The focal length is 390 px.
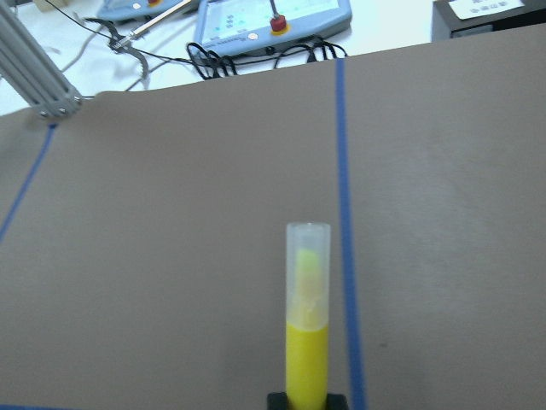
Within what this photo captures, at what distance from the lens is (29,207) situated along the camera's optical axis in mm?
477

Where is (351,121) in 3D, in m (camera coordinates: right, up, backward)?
(0.083, 0.087, -0.419)

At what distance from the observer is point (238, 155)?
43.4 cm

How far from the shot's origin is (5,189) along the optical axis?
20.10 inches

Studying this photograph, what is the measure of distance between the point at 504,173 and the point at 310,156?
0.577ft

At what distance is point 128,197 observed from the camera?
0.440 m

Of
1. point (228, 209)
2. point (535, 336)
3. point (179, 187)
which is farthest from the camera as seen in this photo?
point (179, 187)

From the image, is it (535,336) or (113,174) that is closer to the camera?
(535,336)

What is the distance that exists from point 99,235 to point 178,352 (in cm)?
17.0

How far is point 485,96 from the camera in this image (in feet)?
1.283

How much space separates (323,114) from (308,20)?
1.072 feet

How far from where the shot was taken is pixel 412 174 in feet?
1.185

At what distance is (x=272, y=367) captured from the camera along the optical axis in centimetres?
29.5

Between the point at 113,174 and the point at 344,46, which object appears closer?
the point at 113,174

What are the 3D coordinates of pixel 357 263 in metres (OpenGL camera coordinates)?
(0.070, -0.050, -0.325)

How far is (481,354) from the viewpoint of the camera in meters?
0.264

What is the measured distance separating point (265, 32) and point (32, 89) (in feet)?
1.261

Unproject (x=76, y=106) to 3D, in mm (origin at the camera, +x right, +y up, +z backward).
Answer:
(-280, 138, -560)

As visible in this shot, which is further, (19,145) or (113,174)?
(19,145)

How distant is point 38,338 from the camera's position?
0.365m

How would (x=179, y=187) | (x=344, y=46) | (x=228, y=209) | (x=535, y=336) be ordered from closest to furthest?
1. (x=535, y=336)
2. (x=228, y=209)
3. (x=179, y=187)
4. (x=344, y=46)

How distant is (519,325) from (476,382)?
5.0cm

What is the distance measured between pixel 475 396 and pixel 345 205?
0.578ft
